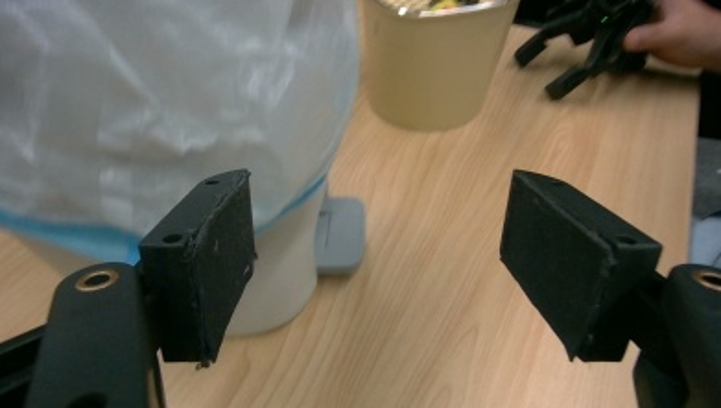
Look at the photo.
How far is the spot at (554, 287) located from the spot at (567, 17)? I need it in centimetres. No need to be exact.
about 49 centimetres

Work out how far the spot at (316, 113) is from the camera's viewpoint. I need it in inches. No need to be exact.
about 6 inches

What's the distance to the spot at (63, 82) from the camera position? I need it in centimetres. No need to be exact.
about 11 centimetres

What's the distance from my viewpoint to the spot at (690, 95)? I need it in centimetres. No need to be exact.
about 47 centimetres

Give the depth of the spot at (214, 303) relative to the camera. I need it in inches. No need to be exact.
about 3 inches

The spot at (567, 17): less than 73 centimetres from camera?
yes

